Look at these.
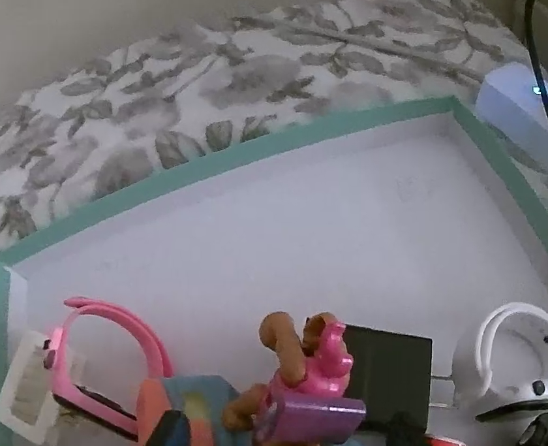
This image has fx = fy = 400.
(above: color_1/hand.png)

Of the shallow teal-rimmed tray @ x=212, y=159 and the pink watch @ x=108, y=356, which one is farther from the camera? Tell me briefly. The more distant is the shallow teal-rimmed tray.
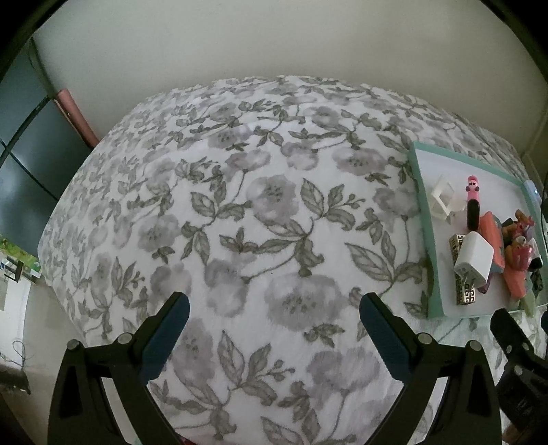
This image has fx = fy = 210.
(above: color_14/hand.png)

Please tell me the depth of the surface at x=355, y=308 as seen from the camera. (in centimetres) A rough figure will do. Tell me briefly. Approximately 18 cm.
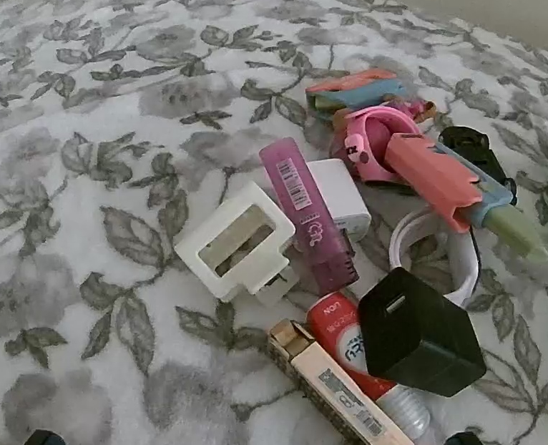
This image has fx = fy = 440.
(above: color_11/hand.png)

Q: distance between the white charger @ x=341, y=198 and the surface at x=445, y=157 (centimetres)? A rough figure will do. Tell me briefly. Looks like 6 cm.
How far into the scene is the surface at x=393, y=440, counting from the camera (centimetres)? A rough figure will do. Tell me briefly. That's 16 cm.
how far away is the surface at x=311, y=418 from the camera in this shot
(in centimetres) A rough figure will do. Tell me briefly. I'd estimate 18 cm.
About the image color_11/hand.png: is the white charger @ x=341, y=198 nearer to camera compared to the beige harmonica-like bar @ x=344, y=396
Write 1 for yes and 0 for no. 0
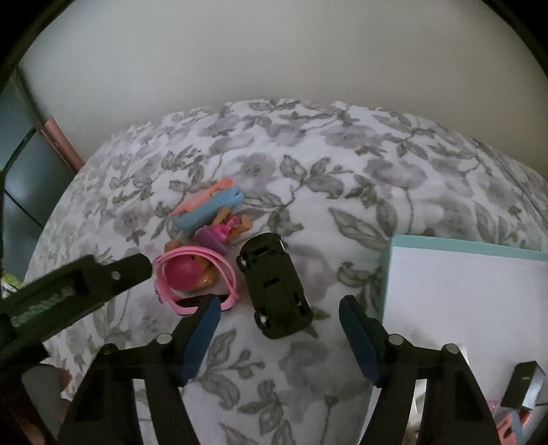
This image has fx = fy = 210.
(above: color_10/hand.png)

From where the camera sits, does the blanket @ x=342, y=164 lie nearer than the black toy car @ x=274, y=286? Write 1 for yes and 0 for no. 0
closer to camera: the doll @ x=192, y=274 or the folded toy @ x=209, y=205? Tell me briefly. The closer one is the doll.
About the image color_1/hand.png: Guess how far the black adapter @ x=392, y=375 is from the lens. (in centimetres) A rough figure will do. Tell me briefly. 14 cm or so.
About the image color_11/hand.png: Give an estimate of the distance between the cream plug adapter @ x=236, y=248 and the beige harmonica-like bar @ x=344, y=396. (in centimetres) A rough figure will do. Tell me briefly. They're about 9 cm apart.
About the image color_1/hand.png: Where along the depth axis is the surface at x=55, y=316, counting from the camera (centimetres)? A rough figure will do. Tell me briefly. Estimated at 21 cm.
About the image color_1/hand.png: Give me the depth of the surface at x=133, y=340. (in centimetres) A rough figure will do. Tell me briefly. The surface at x=133, y=340 sits about 19 cm away.
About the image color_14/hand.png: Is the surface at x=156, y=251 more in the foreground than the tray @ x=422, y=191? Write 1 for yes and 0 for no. 0
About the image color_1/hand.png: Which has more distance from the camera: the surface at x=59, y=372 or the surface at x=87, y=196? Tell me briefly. The surface at x=87, y=196 is farther.
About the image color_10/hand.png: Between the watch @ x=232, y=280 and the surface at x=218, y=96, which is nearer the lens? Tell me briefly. The watch @ x=232, y=280 sits closer.
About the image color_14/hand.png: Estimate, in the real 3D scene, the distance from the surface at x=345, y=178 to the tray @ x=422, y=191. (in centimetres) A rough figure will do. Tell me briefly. ~10 cm
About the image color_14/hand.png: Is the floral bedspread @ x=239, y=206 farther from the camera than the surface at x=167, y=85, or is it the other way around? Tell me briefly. The surface at x=167, y=85 is further away.
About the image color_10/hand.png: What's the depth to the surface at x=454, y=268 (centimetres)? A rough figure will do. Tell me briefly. Estimated at 13 cm.
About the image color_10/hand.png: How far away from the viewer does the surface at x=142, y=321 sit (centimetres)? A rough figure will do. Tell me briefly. Its depth is about 16 cm.
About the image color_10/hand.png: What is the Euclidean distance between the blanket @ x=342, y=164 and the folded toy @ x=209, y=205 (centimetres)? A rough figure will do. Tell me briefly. My estimate is 14 cm.
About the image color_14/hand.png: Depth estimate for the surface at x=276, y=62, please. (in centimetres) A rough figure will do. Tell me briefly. Roughly 42 cm from the viewpoint.
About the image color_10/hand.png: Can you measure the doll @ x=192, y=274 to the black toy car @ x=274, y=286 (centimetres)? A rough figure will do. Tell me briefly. The distance is about 6 cm.
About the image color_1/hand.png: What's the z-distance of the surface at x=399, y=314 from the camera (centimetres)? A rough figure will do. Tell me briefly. 18 cm.
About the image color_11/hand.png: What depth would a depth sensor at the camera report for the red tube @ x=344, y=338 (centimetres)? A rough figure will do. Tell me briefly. Somewhere near 19 cm.
